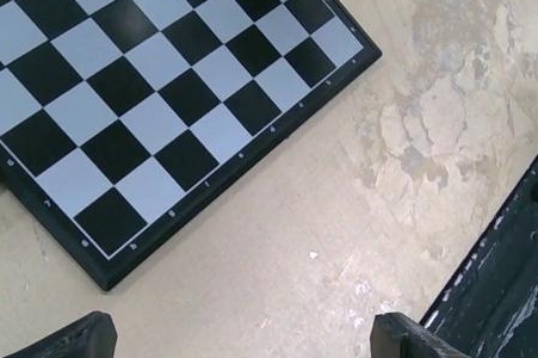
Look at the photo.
Prompt: How far are you from the board @ 125,65? Measure from the fingertips. In centimetres, please. Leave out the unit.
Response: 24.7

